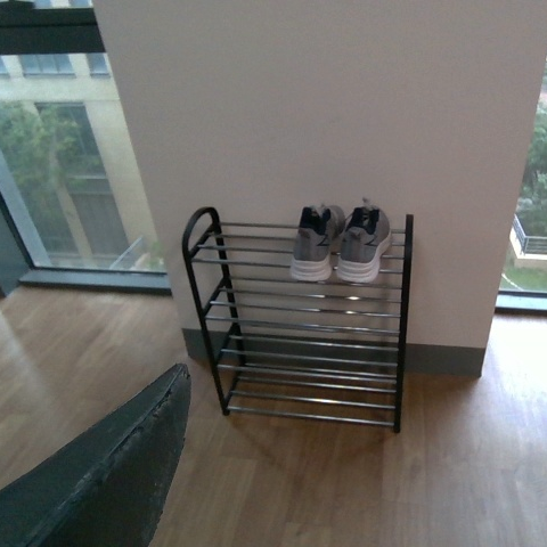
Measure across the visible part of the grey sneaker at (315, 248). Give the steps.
Actual span ≈ 16.7 cm
Edges: (309, 281), (325, 206)
Span in pixels = √((325 − 309)² + (281 − 206)²) = 77 px
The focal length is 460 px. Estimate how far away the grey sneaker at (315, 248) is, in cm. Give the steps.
Depth = focal length × actual span ÷ span in pixels = 460 × 16.7 ÷ 77 = 99.8 cm
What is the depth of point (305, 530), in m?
0.894
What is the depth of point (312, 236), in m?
0.914
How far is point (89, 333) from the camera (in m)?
1.471
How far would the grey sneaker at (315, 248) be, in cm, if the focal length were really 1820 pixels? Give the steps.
Depth = focal length × actual span ÷ span in pixels = 1820 × 16.7 ÷ 77 = 394.7 cm
